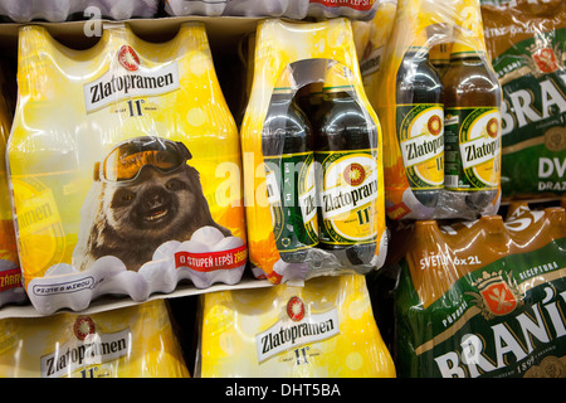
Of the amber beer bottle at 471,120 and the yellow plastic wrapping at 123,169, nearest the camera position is the yellow plastic wrapping.
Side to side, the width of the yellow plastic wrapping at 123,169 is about 27.7 cm.
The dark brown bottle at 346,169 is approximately 7.3 cm in width.
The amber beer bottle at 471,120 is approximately 7.4 cm in width.
